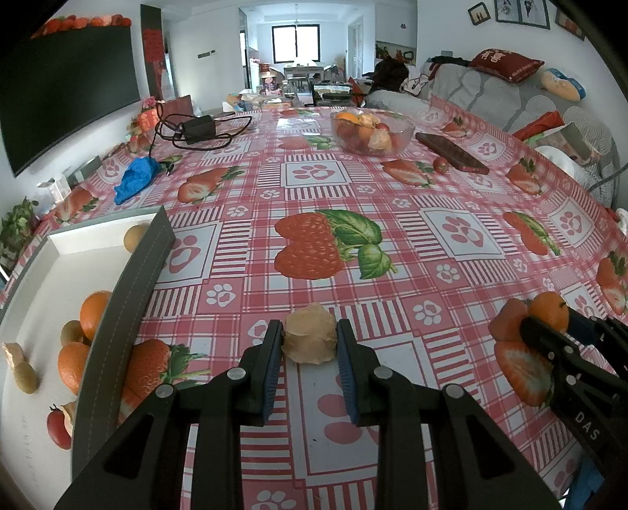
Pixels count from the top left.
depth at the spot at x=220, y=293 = 0.148 m
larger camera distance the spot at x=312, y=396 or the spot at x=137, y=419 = the spot at x=312, y=396
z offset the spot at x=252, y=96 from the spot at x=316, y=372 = 0.709 m
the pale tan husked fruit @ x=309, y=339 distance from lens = 0.104 m
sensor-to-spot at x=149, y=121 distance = 1.658 m
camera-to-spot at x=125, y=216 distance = 0.168 m
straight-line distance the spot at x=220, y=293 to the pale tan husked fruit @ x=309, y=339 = 0.074 m
